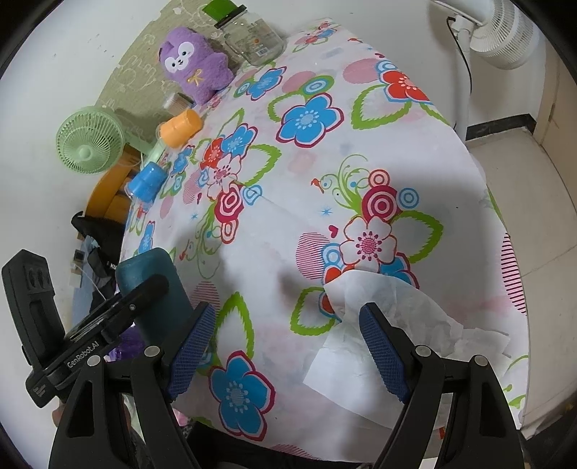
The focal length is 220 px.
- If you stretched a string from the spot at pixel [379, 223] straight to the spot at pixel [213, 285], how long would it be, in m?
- Estimated: 0.176 metres.
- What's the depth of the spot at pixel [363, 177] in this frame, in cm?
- It's about 16.3 centimetres away.
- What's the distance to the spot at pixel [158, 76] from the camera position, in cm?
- I'd say 40.3 centimetres.
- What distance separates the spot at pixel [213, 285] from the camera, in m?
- It's roughly 0.228 metres from the lens.
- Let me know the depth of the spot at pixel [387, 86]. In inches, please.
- The depth is 6.7 inches.
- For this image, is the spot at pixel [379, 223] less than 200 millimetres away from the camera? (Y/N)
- Y
